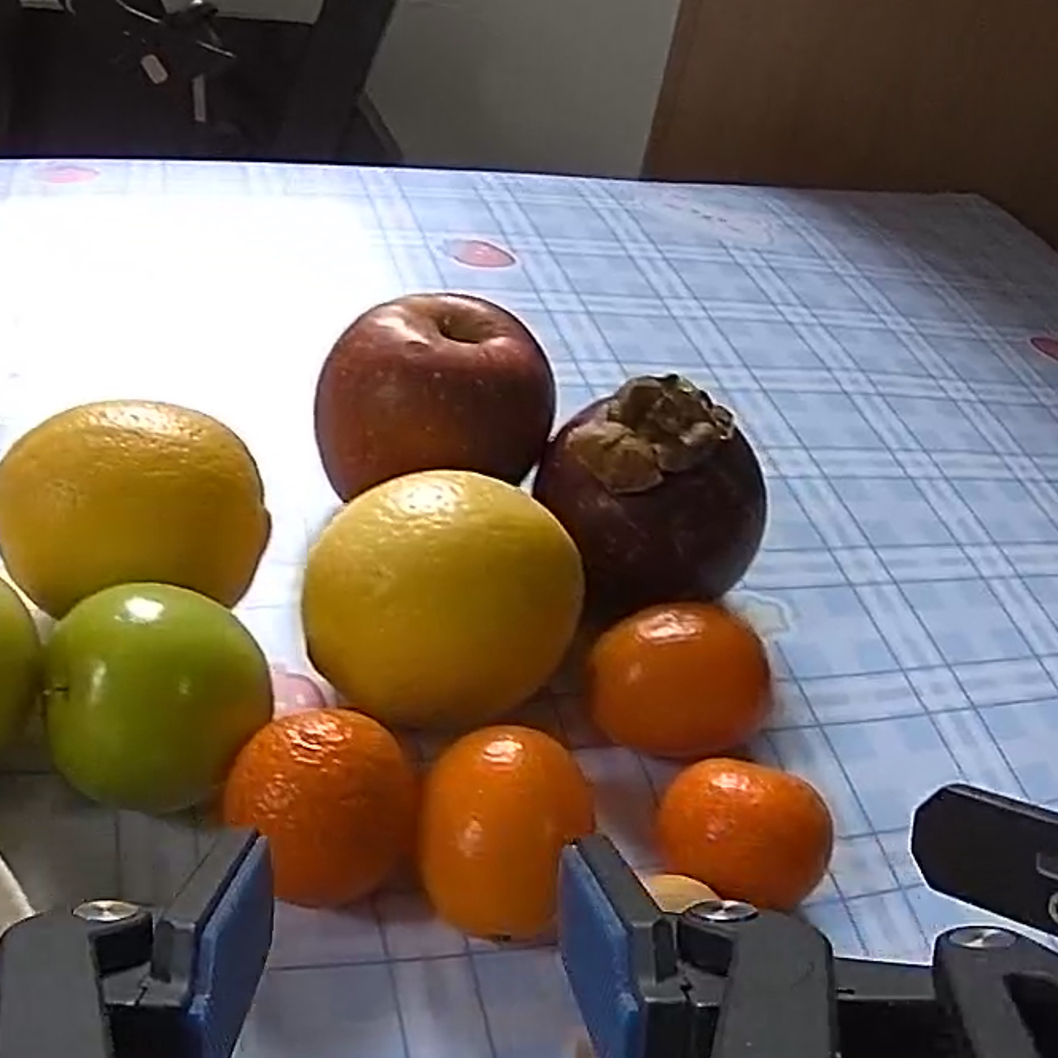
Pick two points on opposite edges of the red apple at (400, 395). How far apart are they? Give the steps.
Actual span ≈ 6.1 cm
Opposite edges: (313, 402), (554, 384)
Span in pixels = √((554 - 313)² + (402 - 384)²) = 242 px
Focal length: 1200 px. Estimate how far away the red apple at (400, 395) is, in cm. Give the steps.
Depth = focal length × actual span / span in pixels = 1200 × 6.1 / 242 = 30.2 cm
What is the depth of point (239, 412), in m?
0.353
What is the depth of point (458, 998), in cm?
21.8
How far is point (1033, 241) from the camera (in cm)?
59.2
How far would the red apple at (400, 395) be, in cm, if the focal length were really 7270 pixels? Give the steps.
Depth = focal length × actual span / span in pixels = 7270 × 6.1 / 242 = 183.3 cm
